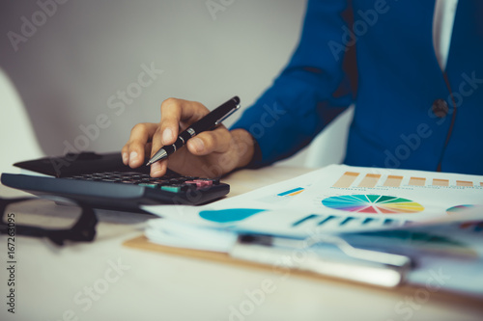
Question: Which of these is closer to the viewer: the point at <248, 230> or the black pen?
Answer: The point at <248, 230>

Question: Checking: how far is the clipboard @ <305, 266> from my camera right now?
Answer: 34.8 centimeters

Question: Give me the range from the camera to the point at <363, 149>.
Answer: 80.8 centimeters

Question: From where this photo was taken, how far away is the point at <382, 137>?
Answer: 79.1 centimeters

Question: depth from camera for the point at <257, 129>
Answer: 75.2 centimeters

